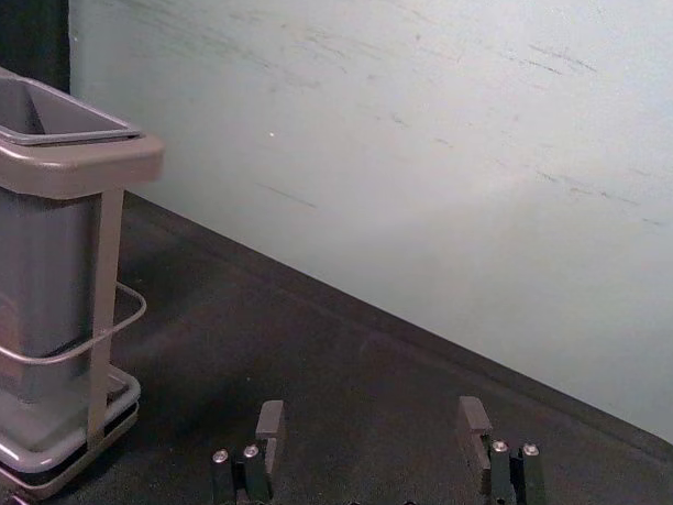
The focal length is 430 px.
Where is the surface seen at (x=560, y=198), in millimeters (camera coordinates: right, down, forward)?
(321, -78, 615)

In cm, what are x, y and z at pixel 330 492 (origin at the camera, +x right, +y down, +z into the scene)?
(-0.3, 14.1, 25.2)

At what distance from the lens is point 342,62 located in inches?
25.48

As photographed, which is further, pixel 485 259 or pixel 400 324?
pixel 485 259

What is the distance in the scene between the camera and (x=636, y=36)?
1.713ft

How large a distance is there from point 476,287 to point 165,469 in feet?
1.881

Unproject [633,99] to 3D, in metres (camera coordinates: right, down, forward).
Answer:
(0.380, -0.196, 0.544)

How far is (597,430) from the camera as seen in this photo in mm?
368

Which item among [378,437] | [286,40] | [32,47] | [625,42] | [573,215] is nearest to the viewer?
[378,437]

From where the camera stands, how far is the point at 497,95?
595 mm

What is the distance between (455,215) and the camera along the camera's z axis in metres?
0.674

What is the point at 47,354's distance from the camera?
17.7 centimetres

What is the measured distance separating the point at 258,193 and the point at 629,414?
2.379 feet

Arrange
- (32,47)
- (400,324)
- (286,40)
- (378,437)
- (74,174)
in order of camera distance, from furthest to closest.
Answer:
1. (32,47)
2. (286,40)
3. (400,324)
4. (378,437)
5. (74,174)

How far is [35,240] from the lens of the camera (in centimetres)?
15.0

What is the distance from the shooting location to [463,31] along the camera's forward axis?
0.582 metres

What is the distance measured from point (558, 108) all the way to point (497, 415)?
1.416 feet

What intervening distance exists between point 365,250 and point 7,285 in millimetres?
612

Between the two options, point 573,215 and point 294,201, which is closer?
point 573,215

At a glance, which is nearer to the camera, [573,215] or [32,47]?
[573,215]

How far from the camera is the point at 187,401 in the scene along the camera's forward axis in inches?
10.80

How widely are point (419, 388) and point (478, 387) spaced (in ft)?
0.198

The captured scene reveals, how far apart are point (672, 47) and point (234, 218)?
2.266 ft
